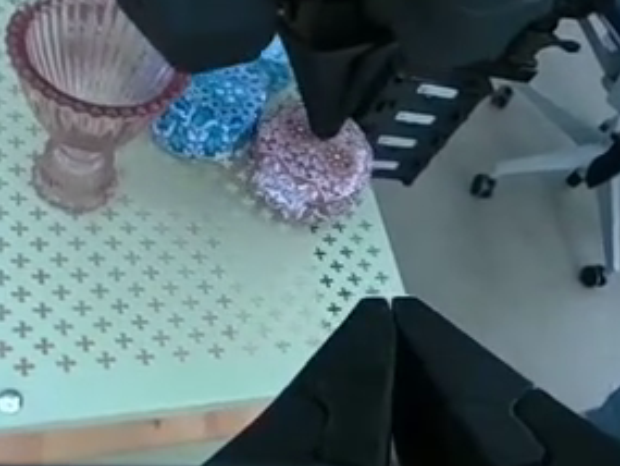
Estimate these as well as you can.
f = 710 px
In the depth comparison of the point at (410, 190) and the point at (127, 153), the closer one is the point at (127, 153).
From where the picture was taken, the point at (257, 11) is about 9.8 in away.
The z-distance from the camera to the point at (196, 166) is 14.4 in.
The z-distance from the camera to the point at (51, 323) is 11.7 in.
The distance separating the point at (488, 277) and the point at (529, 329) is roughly 6.1 in.
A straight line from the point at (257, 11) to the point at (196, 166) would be 5.2 in long.
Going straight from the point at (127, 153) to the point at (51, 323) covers 3.8 in.
